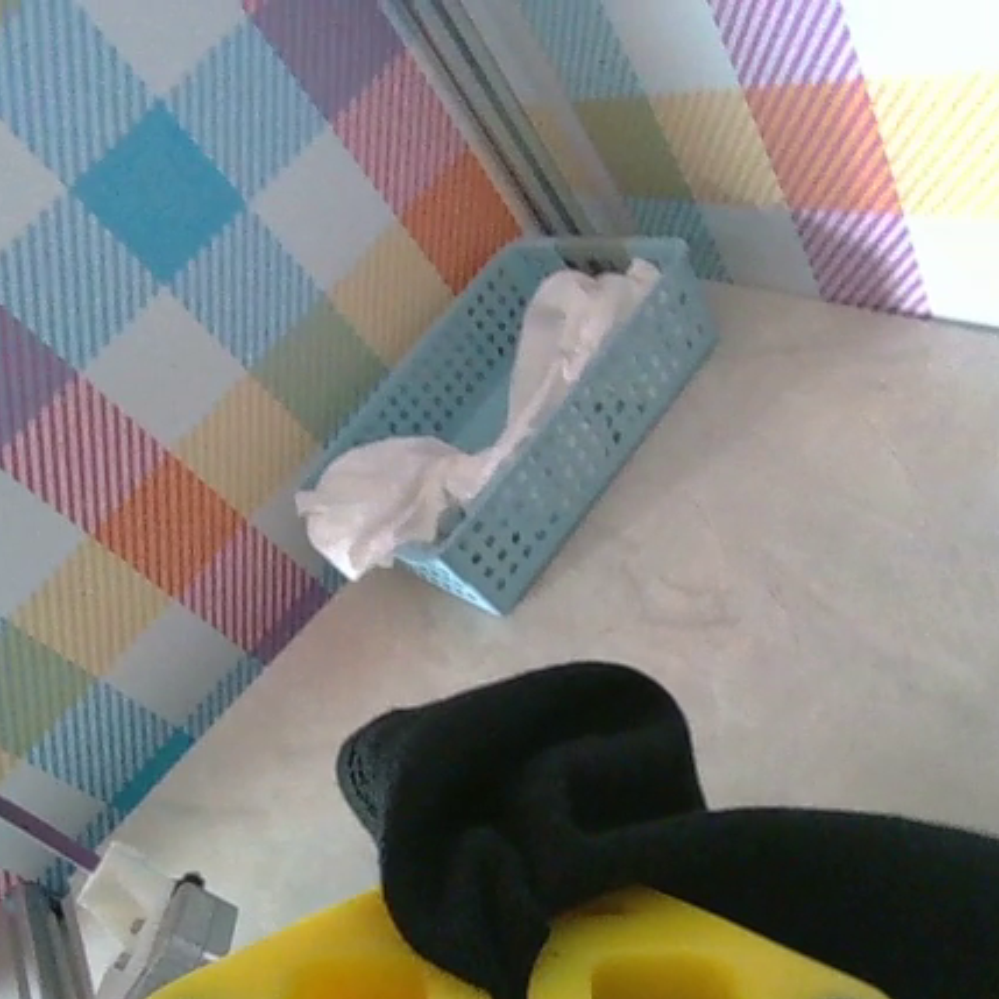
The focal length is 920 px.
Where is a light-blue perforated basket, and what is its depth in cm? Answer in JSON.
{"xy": [445, 394], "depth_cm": 77.1}
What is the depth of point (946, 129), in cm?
46.4
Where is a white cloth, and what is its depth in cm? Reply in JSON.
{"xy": [383, 499], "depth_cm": 61.1}
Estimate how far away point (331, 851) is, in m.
0.59
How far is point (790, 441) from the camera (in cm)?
58.1
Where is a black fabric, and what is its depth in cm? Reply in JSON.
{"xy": [522, 797], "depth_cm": 8.4}
